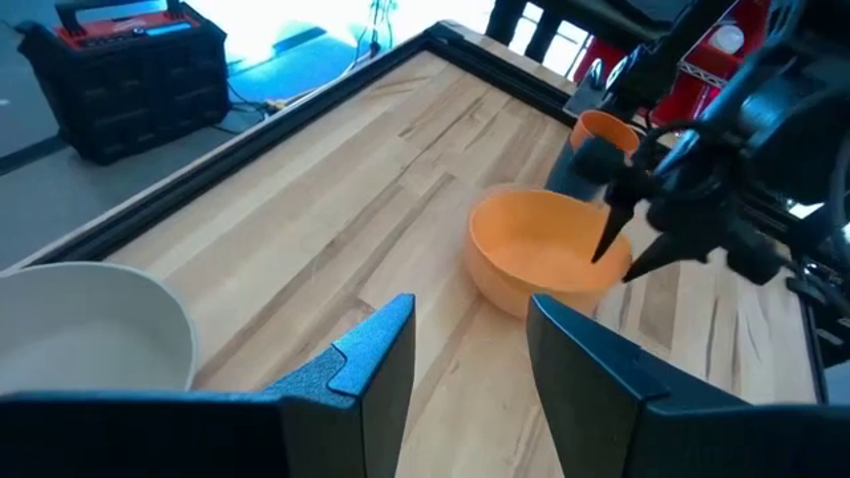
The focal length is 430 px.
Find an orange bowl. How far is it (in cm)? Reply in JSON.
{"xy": [533, 227], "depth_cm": 51.5}
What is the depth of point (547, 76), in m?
0.87
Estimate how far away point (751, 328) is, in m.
0.57
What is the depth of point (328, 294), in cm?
43.1
